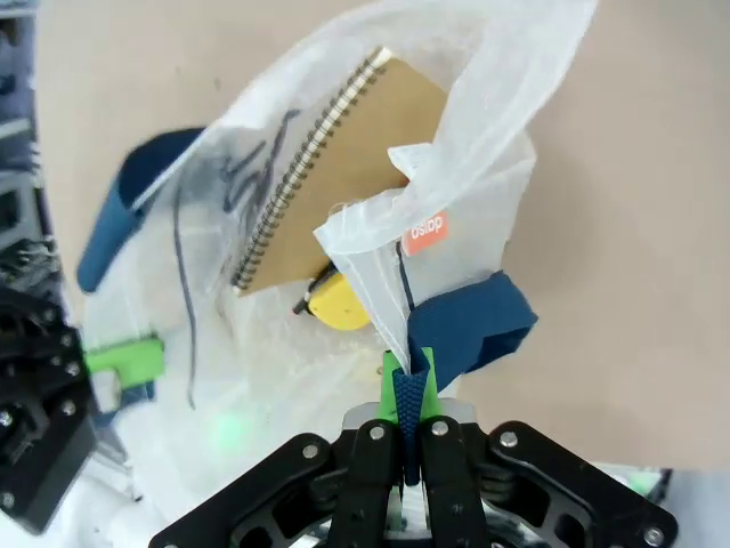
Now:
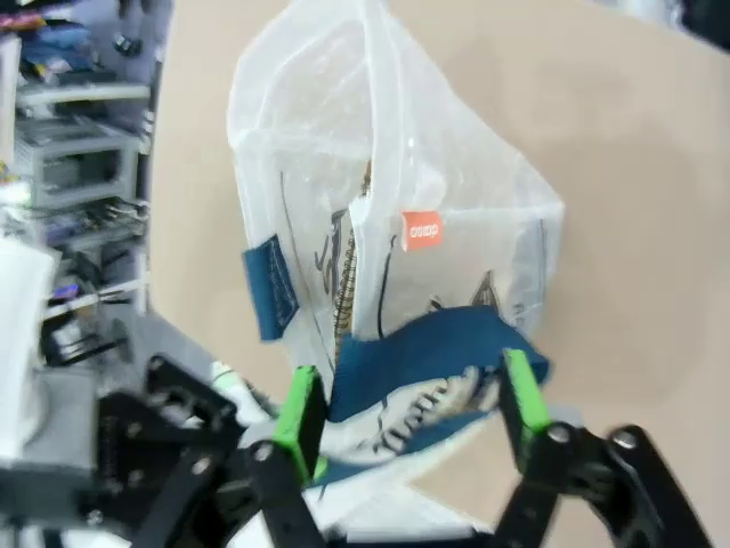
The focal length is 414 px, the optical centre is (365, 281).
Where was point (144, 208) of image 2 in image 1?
[52, 242]
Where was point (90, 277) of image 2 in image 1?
hidden
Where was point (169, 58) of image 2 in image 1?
[40, 73]
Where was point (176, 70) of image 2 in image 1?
[49, 82]
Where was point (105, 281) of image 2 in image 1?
hidden
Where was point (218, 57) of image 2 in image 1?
[88, 54]
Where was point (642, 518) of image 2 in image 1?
on the gripper
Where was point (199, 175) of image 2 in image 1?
[95, 181]
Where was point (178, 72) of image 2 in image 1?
[52, 83]
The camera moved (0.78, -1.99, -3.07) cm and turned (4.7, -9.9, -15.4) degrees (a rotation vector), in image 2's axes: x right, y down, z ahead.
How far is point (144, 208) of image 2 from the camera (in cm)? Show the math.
Same point in image 1: (52, 242)
Lens distortion: too large to triangulate
Depth ≈ 126.7 cm
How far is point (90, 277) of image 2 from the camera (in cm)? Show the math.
Same point in image 1: hidden, so can't triangulate
Depth ≈ 129.3 cm
